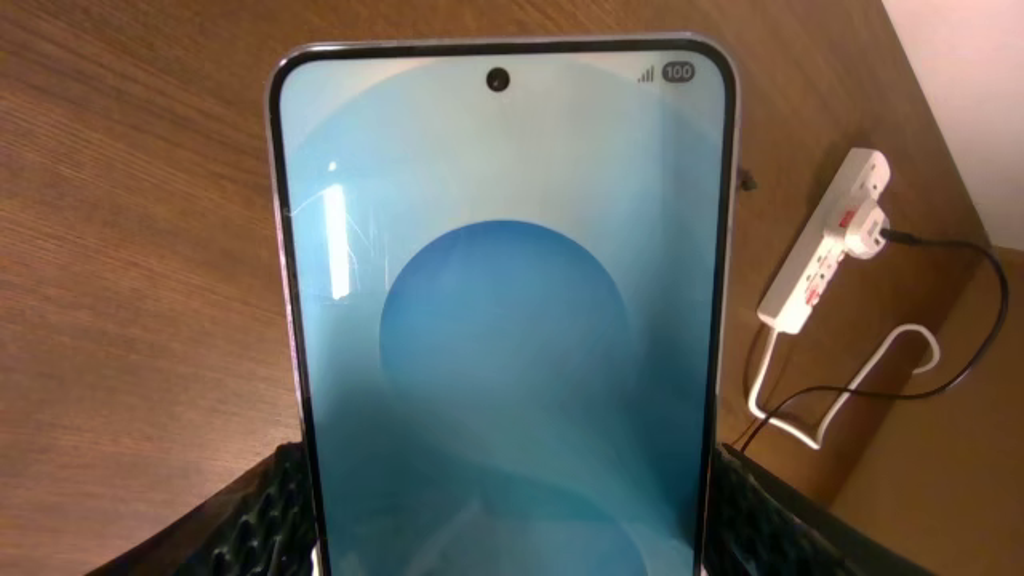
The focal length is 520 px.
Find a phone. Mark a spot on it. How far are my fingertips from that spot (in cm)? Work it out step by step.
Where the fingertips would meet: at (507, 472), depth ≈ 9.5 cm
Phone: at (503, 168), depth ≈ 7.9 cm
Forward = object depth - fingertip depth = 7.9 - 9.5 = -1.6 cm
Right of the fingertips ≈ -0.1 cm
Down from the fingertips ≈ -5.2 cm
Distance = sqrt(forward^2 + right^2 + down^2) = sqrt((-1.6)^2 + (-0.1)^2 + (-5.2)^2) = 5.4 cm
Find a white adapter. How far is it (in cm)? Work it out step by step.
Position in the image: (848, 221)
Edges: (787, 331), (887, 162)
Span in the image = sqrt((887 - 787)^2 + (331 - 162)^2) = 196 px
Real span ≈ 20.4 cm
Depth = focal length * real span / span in the image = 520 * 20.4 / 196 = 54.1 cm
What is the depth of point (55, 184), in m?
0.243
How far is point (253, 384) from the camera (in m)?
0.319
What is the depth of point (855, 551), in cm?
5.9
